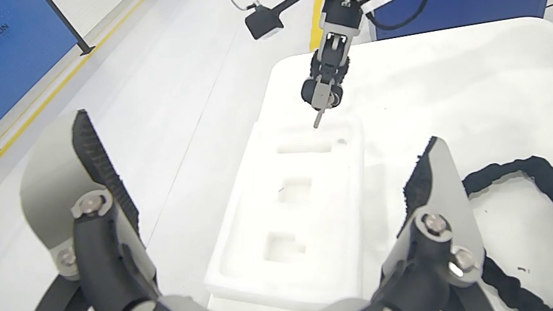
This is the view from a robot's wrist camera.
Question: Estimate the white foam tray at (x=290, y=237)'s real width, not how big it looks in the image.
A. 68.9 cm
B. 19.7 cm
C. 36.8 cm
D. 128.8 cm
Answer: B.

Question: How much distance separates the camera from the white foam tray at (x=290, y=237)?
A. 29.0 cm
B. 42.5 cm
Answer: B.

